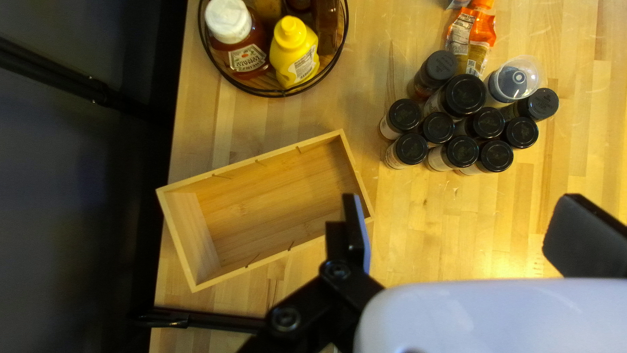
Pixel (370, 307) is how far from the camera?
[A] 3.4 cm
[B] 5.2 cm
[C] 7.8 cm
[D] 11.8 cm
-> C
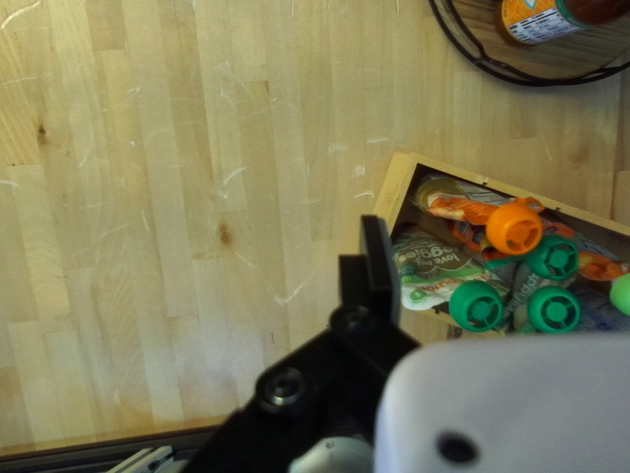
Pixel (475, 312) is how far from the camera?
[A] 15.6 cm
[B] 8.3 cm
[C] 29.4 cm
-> C
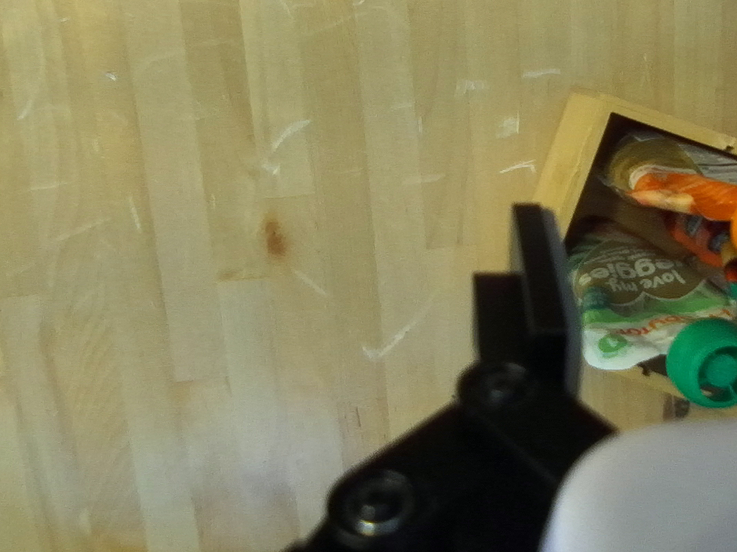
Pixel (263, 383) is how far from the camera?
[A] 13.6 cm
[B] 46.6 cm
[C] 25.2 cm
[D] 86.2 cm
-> B
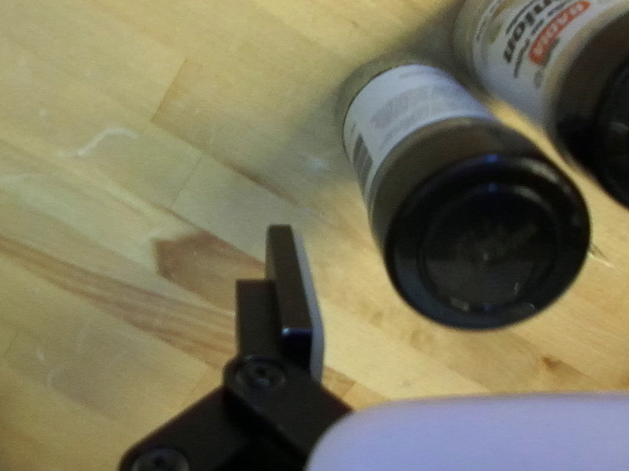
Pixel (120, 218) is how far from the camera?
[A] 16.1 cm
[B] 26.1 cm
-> B
